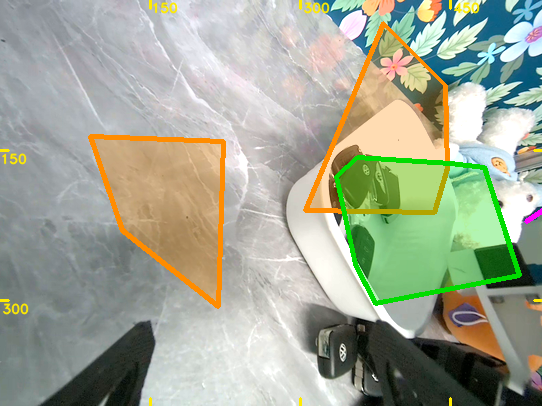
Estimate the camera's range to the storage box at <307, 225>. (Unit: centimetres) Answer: 19.0
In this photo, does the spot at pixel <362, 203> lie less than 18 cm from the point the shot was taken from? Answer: No.
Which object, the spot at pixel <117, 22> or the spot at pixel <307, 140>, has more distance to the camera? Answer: spot at pixel <307, 140>
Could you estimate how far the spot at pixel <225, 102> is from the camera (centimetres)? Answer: 21.7
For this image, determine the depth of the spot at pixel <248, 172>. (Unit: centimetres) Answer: 21.2
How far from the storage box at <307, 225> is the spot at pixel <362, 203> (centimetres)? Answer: 11.6
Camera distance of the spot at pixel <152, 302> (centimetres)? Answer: 14.5
